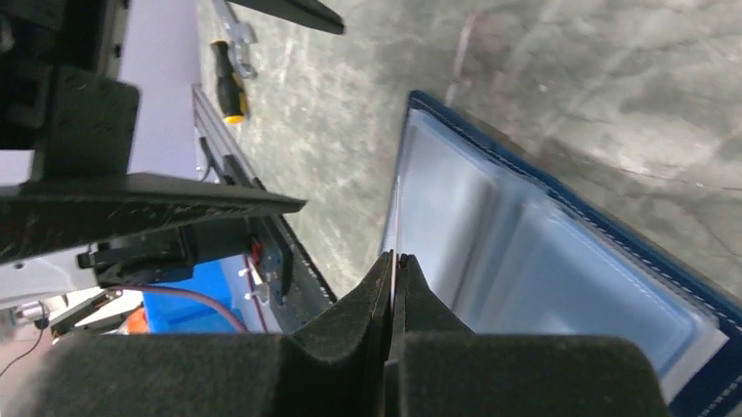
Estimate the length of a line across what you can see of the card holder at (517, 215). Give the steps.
Actual size ~ 15.3 cm
Edge pixels: (398, 173), (734, 405)
Apparent size = sqrt((734 - 398)**2 + (405 - 173)**2) = 408 px
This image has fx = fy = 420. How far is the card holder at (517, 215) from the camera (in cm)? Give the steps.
Depth = focal length * actual size / apparent size = 420 * 15.3 / 408 = 15.8 cm
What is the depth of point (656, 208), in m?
0.118
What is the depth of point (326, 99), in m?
0.277
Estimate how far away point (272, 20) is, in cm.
32.9
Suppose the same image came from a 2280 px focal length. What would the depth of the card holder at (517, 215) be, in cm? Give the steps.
Depth = focal length * actual size / apparent size = 2280 * 15.3 / 408 = 85.5 cm
